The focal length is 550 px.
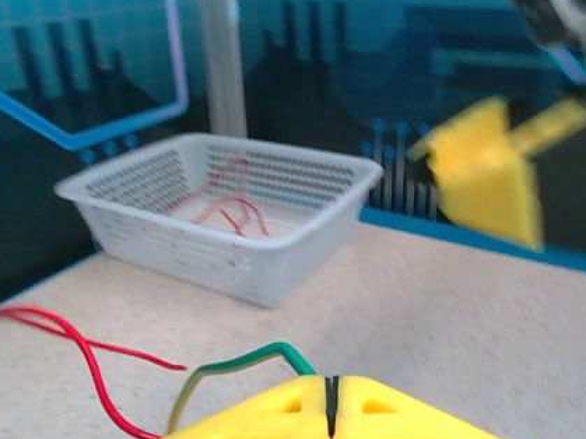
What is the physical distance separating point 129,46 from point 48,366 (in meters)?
0.43

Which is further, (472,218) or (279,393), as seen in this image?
(472,218)

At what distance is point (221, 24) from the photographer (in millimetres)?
847

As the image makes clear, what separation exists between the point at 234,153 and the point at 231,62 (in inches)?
6.27

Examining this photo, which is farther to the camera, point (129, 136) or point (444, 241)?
point (129, 136)

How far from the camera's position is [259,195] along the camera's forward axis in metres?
0.82

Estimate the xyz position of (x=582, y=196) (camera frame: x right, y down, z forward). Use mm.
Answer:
(105, -8, 190)

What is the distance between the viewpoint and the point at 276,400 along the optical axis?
8.2 cm

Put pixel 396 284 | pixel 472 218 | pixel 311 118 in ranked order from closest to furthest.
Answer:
pixel 472 218
pixel 396 284
pixel 311 118

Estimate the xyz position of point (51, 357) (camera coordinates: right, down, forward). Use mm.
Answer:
(-240, 137, 556)

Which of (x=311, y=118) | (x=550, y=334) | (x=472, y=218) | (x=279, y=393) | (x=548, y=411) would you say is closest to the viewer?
(x=279, y=393)

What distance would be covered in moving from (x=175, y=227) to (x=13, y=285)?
25.7cm

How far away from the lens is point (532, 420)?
43.9 cm

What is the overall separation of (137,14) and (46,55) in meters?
0.15

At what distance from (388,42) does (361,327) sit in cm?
39.5

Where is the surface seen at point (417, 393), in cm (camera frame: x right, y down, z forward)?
(11.0, 15.3, 47.6)

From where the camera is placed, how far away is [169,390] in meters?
0.50

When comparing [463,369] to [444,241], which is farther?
[444,241]

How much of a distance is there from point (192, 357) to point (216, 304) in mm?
91

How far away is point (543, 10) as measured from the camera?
0.23 metres

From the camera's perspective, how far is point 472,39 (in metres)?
0.67

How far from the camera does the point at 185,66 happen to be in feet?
2.77

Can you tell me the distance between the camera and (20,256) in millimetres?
685
